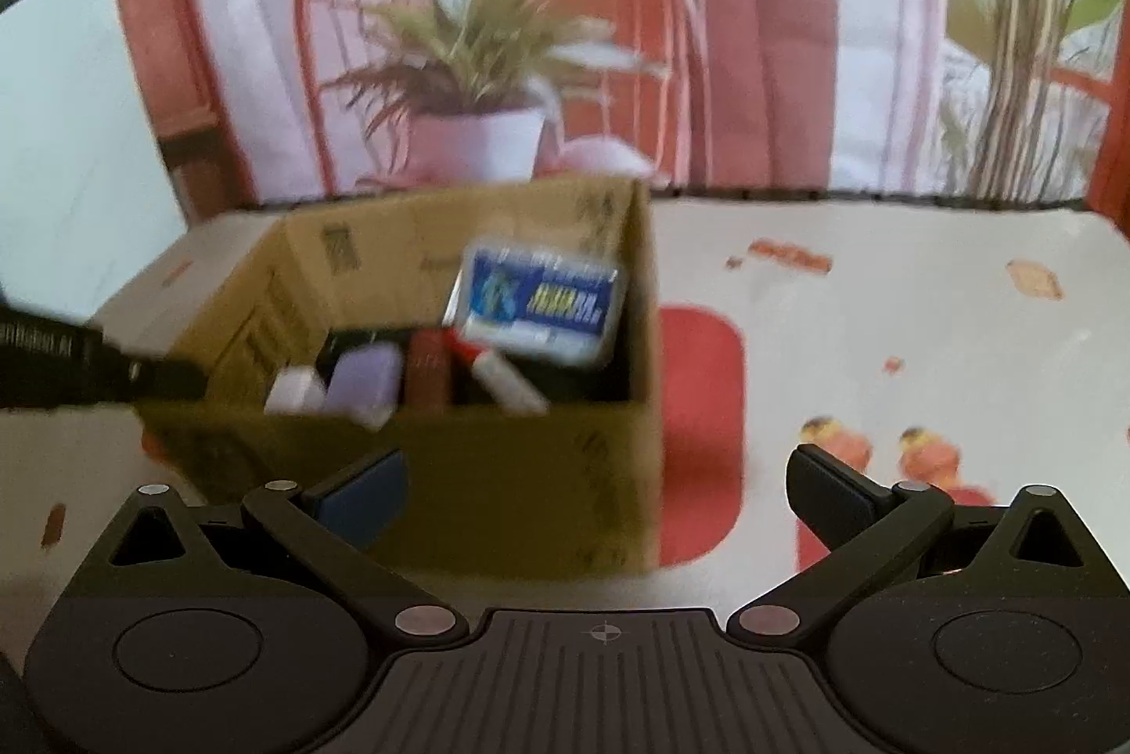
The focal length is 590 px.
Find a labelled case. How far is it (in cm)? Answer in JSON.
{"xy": [541, 305], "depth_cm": 27.8}
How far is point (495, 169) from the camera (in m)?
0.558
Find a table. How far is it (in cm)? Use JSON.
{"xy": [940, 344], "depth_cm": 30.4}
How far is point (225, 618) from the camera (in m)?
0.049
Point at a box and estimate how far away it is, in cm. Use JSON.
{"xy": [502, 470], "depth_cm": 16.8}
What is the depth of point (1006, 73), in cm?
38.1
